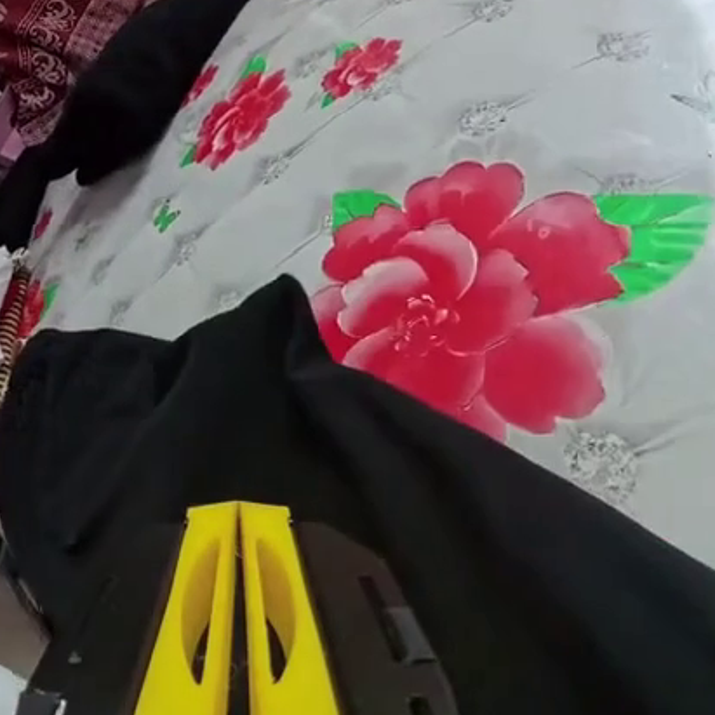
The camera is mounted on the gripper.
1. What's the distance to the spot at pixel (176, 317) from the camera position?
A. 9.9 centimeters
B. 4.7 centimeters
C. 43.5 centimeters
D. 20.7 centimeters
C
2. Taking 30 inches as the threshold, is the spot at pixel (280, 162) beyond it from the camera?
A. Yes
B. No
B
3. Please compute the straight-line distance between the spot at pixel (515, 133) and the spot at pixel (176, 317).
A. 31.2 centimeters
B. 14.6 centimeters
A
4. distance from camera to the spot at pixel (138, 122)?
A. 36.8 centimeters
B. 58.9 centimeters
B
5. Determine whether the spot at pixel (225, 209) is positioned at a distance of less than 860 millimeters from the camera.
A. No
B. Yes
B
